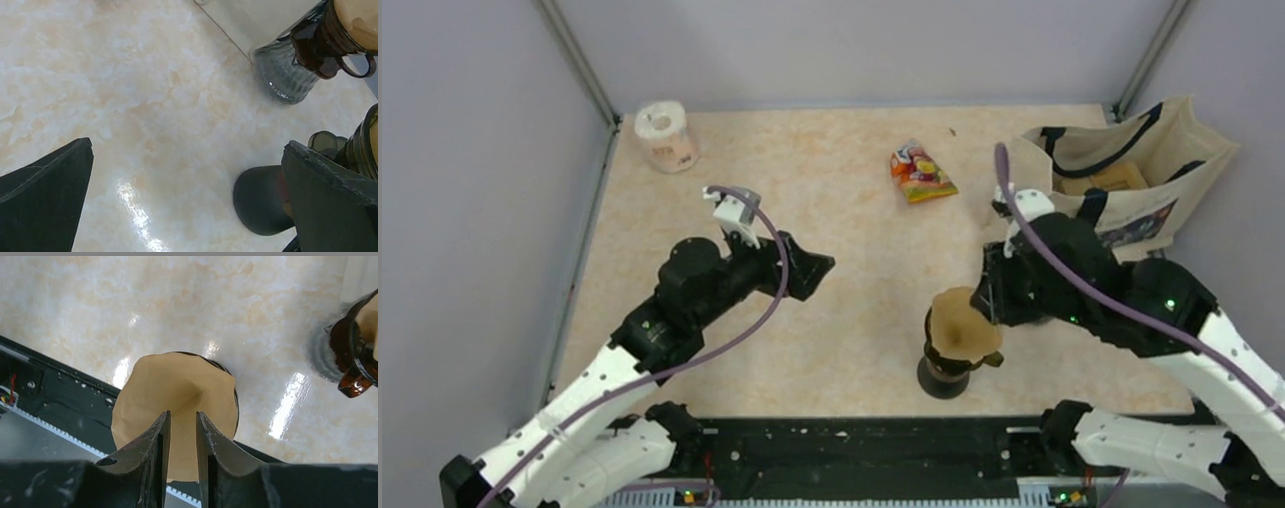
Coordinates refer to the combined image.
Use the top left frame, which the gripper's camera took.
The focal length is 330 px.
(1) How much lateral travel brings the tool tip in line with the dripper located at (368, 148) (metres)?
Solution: 0.148 to the right
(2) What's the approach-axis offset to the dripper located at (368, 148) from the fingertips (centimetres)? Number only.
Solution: 6.4
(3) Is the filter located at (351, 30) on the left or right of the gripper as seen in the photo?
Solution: right
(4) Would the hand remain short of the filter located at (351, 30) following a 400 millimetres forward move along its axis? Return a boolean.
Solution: false
